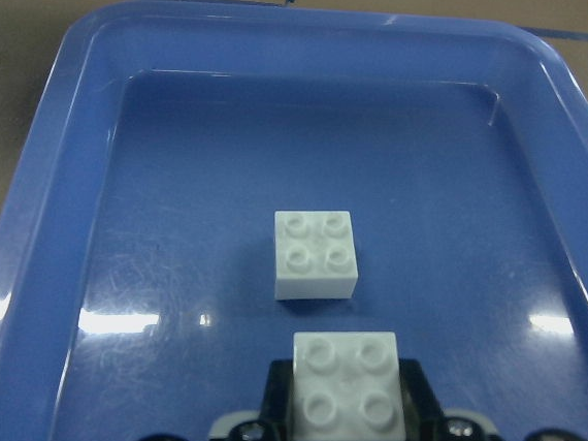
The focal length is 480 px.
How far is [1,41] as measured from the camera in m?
0.280

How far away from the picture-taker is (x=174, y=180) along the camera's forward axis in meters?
0.231

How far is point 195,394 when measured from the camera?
17.7 cm

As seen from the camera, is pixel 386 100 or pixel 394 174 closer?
pixel 394 174

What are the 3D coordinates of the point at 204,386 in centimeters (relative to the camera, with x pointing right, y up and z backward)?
(-3.3, -6.1, -17.8)

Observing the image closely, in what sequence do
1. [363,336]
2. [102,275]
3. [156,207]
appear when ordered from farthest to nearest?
[156,207], [102,275], [363,336]

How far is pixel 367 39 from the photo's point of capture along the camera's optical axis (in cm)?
27.0

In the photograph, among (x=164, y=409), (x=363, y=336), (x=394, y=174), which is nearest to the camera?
(x=363, y=336)

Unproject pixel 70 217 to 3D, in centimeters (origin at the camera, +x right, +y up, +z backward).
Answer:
(-9.2, 0.1, -20.0)

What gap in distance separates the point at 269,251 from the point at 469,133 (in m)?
0.136

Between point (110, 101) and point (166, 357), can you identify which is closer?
point (166, 357)

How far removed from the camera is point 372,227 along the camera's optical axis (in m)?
0.225

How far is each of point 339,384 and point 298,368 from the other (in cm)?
1.3

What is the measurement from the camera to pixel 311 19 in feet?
0.868

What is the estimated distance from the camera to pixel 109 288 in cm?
19.7

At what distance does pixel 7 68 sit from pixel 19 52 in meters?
0.015

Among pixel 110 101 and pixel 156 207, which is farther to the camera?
pixel 110 101

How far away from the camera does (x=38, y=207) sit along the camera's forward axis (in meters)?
0.180

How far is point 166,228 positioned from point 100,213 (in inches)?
1.20

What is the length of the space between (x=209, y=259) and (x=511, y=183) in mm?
159

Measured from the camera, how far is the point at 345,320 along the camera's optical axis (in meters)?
0.197

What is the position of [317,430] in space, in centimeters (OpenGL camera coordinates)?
(0.7, -5.9, -13.6)

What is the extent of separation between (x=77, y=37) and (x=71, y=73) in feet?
0.088
